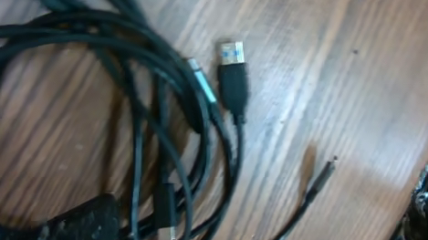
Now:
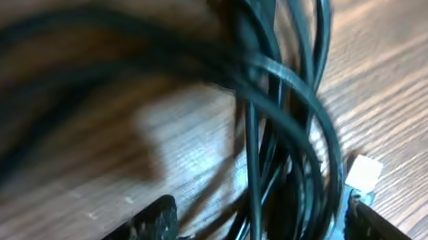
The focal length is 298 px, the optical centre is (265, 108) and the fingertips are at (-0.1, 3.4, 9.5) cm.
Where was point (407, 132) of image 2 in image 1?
[255, 6]
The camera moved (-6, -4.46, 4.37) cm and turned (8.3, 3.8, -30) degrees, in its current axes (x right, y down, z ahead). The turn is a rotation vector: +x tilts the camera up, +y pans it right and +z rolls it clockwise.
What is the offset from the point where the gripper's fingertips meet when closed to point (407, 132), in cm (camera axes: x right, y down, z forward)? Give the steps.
Same point in image 1: (255, 6)
Lens distortion: small
With the camera's turn undone = (255, 6) rotated by (-8.3, -3.8, 30) degrees = (276, 54)
Parallax in x = 276 - 407 = -131 px
Pixels from centre = 276 - 265 = 11 px
Depth = (focal length × move right - pixels from centre × move ahead) / parallax = (298 × (-6) - 11 × 4.37) / (-131) = (-1788 - 48.07) / (-131) = -1836.07 / (-131) = 14.0 cm
Right of the camera = (x - centre x) × depth / focal length = (407 - 265) × 14.0 / 298 = 6.7 cm
Down from the camera = (y - centre y) × depth / focal length = (132 - 108) × 14.0 / 298 = 1.1 cm
Offset = (right, down, depth) - fingertips = (6.7, 1.1, 14.0) - (-0.1, 3.4, 9.5) = (6.8, -2.3, 4.5) cm
Is that point where the fingertips would close? no
